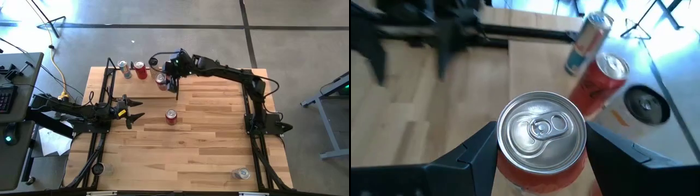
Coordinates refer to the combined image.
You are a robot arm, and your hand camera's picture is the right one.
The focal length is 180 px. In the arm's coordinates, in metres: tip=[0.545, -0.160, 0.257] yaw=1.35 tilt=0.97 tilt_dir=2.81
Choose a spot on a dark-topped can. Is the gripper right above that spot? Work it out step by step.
Dark-topped can: pixel (647, 105)
Where the gripper would land: (545, 128)
Gap right in the image ≈ 0.133 m
Gap up in the image ≈ 0.060 m
Image right, in the arm's axes = (cos(yaw), sin(yaw)) = (cos(1.35), sin(1.35)) = (0.219, 0.976)
Image up, in the arm's axes = (-sin(yaw), cos(yaw)) = (-0.976, 0.219)
Move = gap right × image right + gap up × image up = 0.133 × (0.219, 0.976) + 0.060 × (-0.976, 0.219) = (-0.029, 0.143) m
Target = tip + move = (0.545, -0.160) + (-0.029, 0.143) = (0.516, -0.017) m
Distance to move = √((-0.029)² + 0.143²) = 0.146 m
Lined up (within 0.02 m)? 0.146 ≥ 0.02, so no
